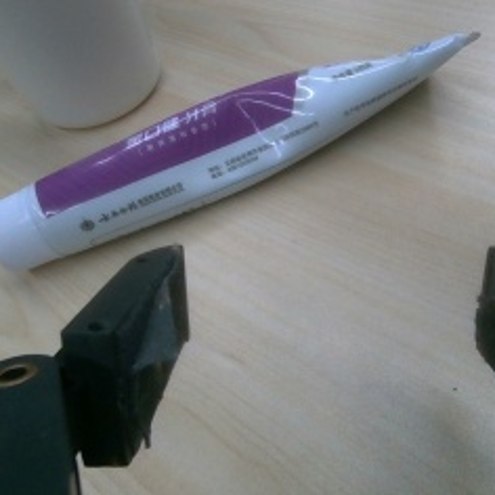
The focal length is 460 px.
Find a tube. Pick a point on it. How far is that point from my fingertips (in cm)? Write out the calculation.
Where the fingertips would meet: at (326, 269), depth ≈ 11.2 cm
Tube: at (240, 135), depth ≈ 17.2 cm
Ahead = object depth − fingertip depth = 17.2 − 11.2 = 6.0 cm
Right of the fingertips ≈ -2.8 cm
Down from the fingertips ≈ -4.7 cm
Total distance = √(ahead² + right² + down²) = √(6.0² + (-2.8)² + (-4.7)²) = 8.1 cm
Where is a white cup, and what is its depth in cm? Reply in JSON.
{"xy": [68, 38], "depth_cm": 18.8}
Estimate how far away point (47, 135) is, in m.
0.230
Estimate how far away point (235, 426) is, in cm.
13.4
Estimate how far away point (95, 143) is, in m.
0.221
